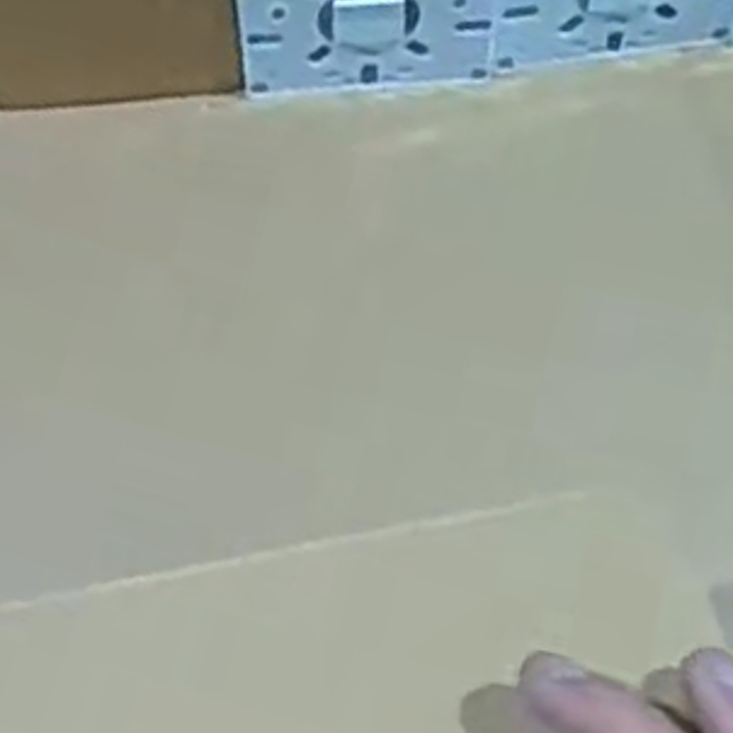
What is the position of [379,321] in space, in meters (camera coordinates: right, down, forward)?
(0.004, -0.015, 0.497)

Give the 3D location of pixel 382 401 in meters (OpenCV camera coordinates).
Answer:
(0.005, 0.011, 0.490)

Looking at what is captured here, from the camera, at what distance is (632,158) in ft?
1.683

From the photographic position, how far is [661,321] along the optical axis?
1.602ft

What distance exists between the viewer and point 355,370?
493 millimetres

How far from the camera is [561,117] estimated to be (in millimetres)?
523

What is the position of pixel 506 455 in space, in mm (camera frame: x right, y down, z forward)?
(44, 28, 481)

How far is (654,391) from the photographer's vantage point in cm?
48.1

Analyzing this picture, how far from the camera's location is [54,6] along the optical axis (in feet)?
1.602

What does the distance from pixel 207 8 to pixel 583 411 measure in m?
0.178

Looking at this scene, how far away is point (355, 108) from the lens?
0.523 meters

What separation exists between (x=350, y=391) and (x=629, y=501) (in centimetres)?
9.5

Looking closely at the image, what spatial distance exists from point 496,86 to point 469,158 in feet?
0.110

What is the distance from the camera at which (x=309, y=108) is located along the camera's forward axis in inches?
20.49

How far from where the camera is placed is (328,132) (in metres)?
0.518
